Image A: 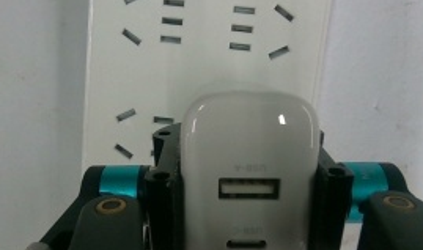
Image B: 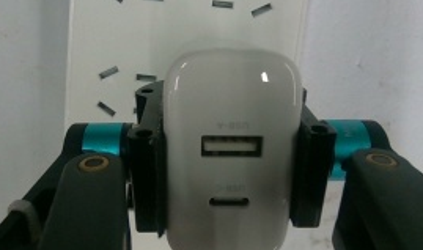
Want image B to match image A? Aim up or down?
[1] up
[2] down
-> 1
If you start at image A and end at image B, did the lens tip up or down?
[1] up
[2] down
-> 2
